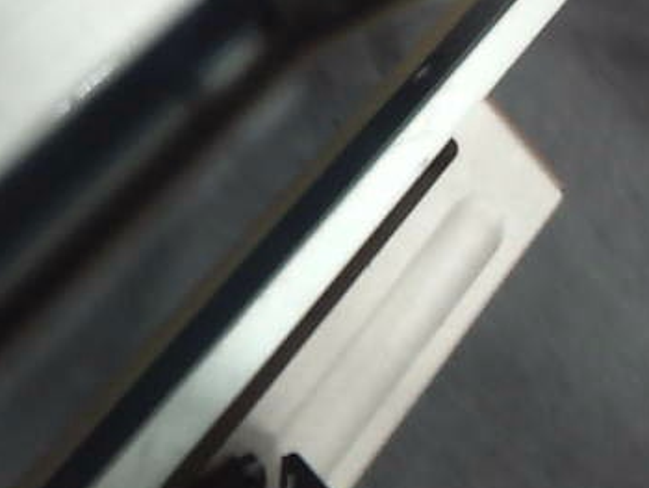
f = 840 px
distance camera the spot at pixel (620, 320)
37.0 cm

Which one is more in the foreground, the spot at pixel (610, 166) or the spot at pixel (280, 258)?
The spot at pixel (280, 258)

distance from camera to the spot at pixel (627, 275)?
37.8 cm

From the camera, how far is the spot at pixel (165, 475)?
9.3 cm

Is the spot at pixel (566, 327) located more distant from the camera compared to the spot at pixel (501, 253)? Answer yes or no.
Yes

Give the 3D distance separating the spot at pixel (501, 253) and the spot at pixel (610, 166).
25.0 cm

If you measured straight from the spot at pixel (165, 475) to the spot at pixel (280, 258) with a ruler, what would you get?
2.9 cm

